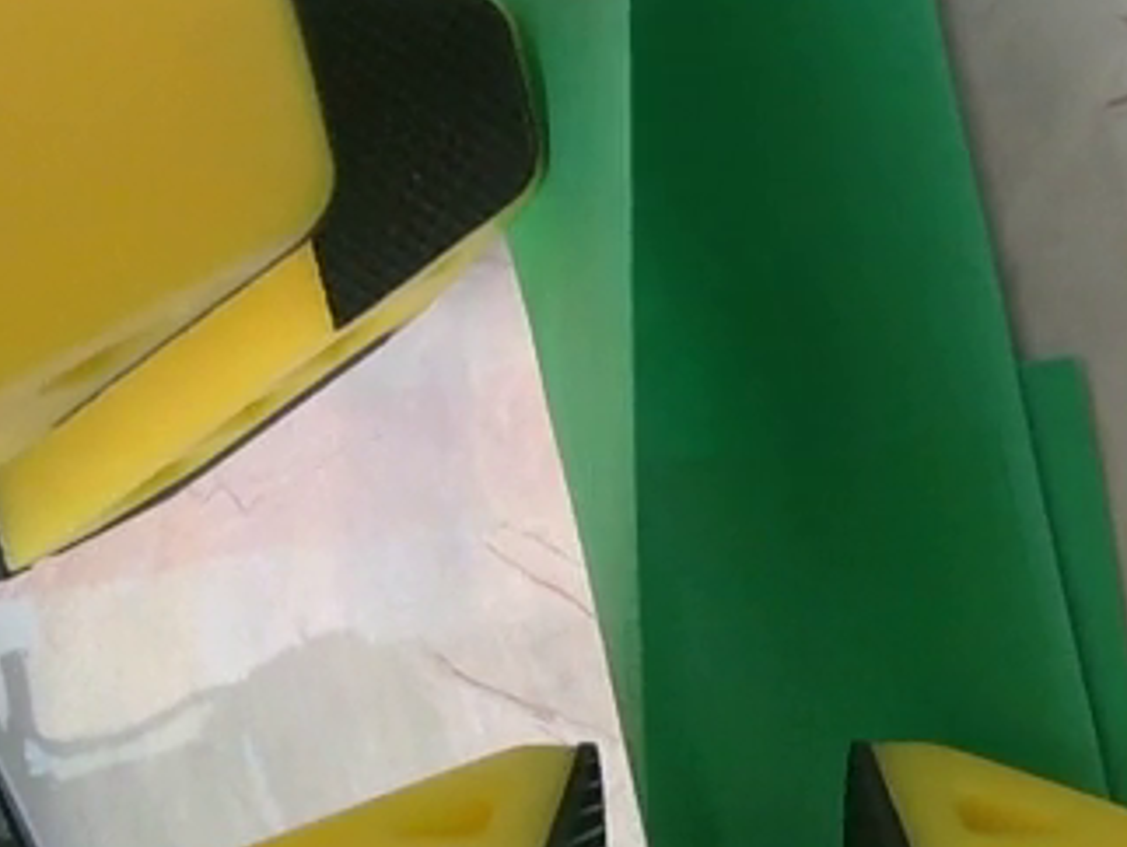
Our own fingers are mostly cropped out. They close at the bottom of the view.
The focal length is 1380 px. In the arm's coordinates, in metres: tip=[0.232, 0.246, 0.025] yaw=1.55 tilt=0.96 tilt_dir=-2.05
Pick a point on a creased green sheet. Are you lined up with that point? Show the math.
Creased green sheet: at (754, 253)
Spot straight below the gripper: (870, 759)
Offset right in the picture ~ -0.012 m
Offset up in the picture ~ 0.037 m
Picture right, in the arm's axes = (cos(yaw), sin(yaw)) = (cos(1.55), sin(1.55)) = (0.021, 1.000)
Picture up, in the arm's axes = (-sin(yaw), cos(yaw)) = (-1.000, 0.021)
Move = offset right * picture right + offset up * picture up = -0.012 * (0.021, 1.000) + 0.037 * (-1.000, 0.021) = (-0.037, -0.011) m
Goal = tip + move = (0.232, 0.246) + (-0.037, -0.011) = (0.195, 0.235) m
Distance to move = sqrt((-0.037)**2 + (-0.011)**2) = 0.039 m
Lined up (within 0.02 m)? 0.039 >= 0.02, so no
